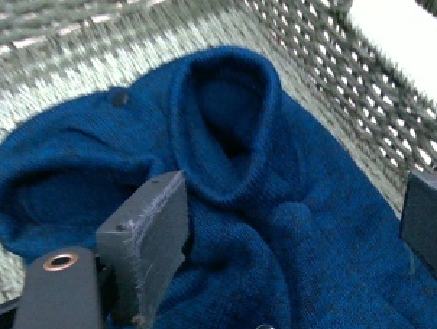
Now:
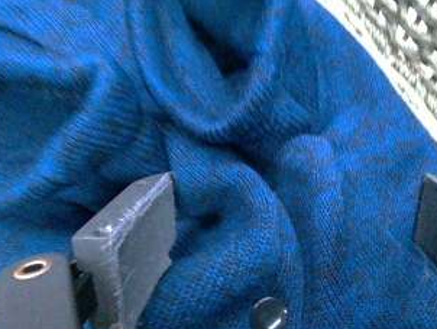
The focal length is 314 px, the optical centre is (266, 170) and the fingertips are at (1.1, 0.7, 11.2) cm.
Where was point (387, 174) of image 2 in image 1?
[354, 230]
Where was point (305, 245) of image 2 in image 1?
[291, 285]
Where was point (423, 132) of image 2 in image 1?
[379, 197]
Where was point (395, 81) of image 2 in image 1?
[359, 158]
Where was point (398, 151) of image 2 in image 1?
[362, 212]
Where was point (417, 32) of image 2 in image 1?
[370, 124]
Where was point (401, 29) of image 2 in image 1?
[360, 121]
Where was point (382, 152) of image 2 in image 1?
[350, 214]
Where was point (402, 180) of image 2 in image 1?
[366, 234]
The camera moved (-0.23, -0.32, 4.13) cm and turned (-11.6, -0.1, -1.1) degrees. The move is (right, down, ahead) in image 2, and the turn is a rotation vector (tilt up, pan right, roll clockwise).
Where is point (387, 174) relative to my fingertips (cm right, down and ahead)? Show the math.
Match in image 1: (354, 230)
Lens distortion: small
Without the rotation = (354, 230) rotated by (11.6, 0.1, 1.1) degrees = (352, 167)
Disparity in x = 352 − 387 = -35 px
Pixels from centre = 352 − 266 = 86 px
Depth = (focal length × move right − pixels from centre × move ahead) / disparity = (314 × (-0.23) − 86 × 4.13) / (-35) = (-72.22 − 355.18) / (-35) = -427.4 / (-35) = 12.2 cm
Right of the camera = (x − centre x) × depth / focal length = (387 − 266) × 12.2 / 314 = 4.7 cm
Down from the camera = (y − centre y) × depth / focal length = (174 − 170) × 12.2 / 314 = 0.2 cm
From the fingertips = (right, down, depth) − fingertips = (4.7, 0.2, 12.2) − (1.1, 0.7, 11.2) = (3.6, -0.5, 1.0) cm
If I closed now, would that point be between the fingertips? maybe
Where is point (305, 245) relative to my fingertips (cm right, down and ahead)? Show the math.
Match in image 1: (291, 285)
Lens distortion: small
Without the rotation = (291, 285) rotated by (11.6, 0.1, 1.1) degrees = (289, 217)
Disparity in y = 217 − 245 = -28 px
Pixels from centre = 217 − 170 = 47 px
Depth = (focal length × move down − pixels from centre × move ahead) / disparity = (314 × (-0.32) − 47 × 4.13) / (-28) = (-100.48 − 194.11) / (-28) = -294.59 / (-28) = 10.5 cm
Right of the camera = (x − centre x) × depth / focal length = (305 − 266) × 10.5 / 314 = 1.3 cm
Down from the camera = (y − centre y) × depth / focal length = (245 − 170) × 10.5 / 314 = 2.5 cm
From the fingertips = (right, down, depth) − fingertips = (1.3, 2.5, 10.5) − (1.1, 0.7, 11.2) = (0.2, 1.8, -0.7) cm
If I closed now, would that point be between the fingertips? maybe
